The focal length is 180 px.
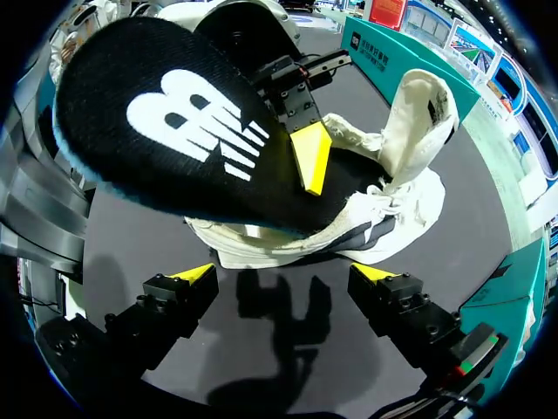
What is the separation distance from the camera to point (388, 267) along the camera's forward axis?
18.4cm

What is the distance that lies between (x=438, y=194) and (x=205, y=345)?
1.072ft

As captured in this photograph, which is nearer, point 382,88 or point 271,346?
point 271,346

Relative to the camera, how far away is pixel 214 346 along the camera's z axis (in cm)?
14.4

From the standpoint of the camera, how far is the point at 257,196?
6.7 cm

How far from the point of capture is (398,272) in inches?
7.11

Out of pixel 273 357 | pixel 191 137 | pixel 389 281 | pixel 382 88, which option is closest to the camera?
pixel 191 137

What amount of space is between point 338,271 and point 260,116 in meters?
0.173

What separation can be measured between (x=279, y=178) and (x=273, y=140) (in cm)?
1.8

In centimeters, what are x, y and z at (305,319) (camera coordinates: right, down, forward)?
(2.3, 12.4, 16.2)

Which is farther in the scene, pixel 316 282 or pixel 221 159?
pixel 316 282

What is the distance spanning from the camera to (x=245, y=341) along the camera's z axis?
150mm

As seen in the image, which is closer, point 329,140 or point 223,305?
point 329,140

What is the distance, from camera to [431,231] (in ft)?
0.659

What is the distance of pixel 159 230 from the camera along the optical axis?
197 mm

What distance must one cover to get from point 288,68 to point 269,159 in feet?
0.282

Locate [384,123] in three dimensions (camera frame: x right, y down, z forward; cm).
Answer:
(18.9, -14.4, 28.7)

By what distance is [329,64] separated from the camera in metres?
0.114

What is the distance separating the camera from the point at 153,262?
0.589 ft

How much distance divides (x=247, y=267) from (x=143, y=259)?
0.143 m

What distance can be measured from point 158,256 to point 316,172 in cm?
20.9

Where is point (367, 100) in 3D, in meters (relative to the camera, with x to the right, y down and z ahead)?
(0.176, -0.208, 0.316)

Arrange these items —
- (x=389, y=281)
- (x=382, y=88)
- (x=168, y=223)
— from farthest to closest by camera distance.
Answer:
(x=382, y=88) > (x=168, y=223) > (x=389, y=281)
